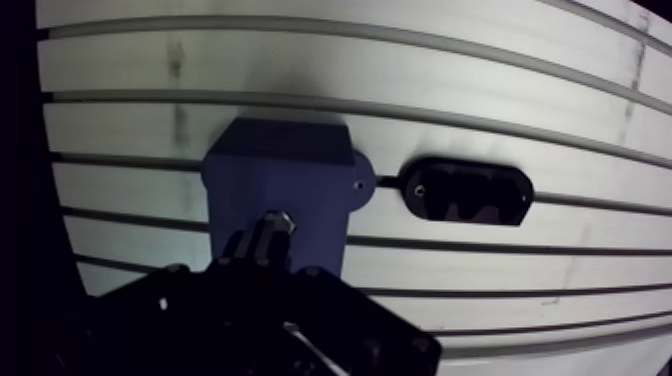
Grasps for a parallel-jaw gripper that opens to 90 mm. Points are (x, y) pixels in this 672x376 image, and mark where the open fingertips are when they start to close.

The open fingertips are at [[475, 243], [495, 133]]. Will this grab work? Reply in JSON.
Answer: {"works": true}

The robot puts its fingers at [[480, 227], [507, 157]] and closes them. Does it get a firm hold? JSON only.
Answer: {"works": true}

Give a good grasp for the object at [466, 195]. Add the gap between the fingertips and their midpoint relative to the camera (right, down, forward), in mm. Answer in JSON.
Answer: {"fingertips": [[449, 236], [492, 142]], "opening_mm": 79, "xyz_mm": [100, -5, 266]}

